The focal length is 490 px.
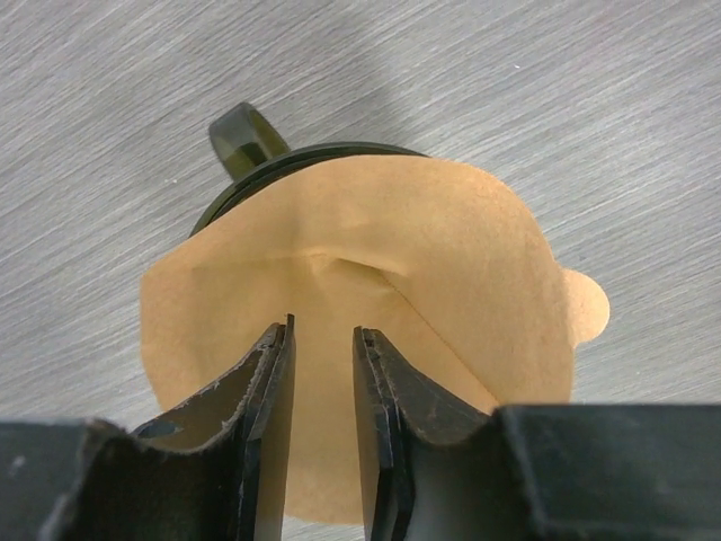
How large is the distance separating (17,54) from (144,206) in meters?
0.13

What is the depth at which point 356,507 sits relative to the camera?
139mm

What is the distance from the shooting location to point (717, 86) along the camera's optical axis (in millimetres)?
303

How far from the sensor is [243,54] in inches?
12.37

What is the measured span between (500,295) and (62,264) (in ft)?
1.19

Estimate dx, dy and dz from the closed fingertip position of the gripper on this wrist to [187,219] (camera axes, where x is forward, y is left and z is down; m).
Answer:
(0.202, 0.116, -0.056)

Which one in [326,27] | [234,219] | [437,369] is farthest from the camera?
[326,27]

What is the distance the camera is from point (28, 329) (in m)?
0.39

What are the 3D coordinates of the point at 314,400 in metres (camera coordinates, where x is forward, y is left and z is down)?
(0.147, 0.014, 0.039)

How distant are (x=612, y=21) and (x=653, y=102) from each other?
0.181ft

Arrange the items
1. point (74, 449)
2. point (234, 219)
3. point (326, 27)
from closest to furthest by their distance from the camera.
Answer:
point (74, 449) < point (234, 219) < point (326, 27)

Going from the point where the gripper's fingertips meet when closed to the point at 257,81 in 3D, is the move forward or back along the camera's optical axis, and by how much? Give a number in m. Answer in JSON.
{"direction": "forward", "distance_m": 0.170}

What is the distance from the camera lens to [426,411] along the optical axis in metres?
0.08

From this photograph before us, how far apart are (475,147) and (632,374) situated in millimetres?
203

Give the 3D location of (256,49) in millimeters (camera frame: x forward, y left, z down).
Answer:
(313, 68, -144)

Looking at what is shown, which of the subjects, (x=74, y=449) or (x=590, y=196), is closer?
(x=74, y=449)

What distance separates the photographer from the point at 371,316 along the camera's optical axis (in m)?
0.14

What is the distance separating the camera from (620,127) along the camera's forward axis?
1.028ft

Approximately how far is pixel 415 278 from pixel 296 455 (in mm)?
63

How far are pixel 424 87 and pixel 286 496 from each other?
25.9 centimetres

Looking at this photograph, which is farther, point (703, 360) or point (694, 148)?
point (703, 360)

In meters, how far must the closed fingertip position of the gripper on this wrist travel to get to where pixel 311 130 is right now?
0.21

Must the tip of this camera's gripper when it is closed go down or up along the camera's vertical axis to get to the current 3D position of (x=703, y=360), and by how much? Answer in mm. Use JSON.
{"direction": "down", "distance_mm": 45}

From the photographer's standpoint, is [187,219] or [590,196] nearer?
[590,196]

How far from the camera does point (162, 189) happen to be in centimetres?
34.5

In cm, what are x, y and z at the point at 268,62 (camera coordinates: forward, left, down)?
(31.5, 6.0, -13.6)

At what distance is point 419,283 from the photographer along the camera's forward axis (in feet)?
0.44
